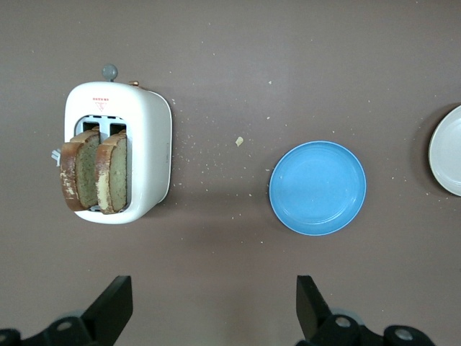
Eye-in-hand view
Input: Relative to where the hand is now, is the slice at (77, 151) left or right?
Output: left
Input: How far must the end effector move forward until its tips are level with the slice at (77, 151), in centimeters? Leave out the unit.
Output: 20.6
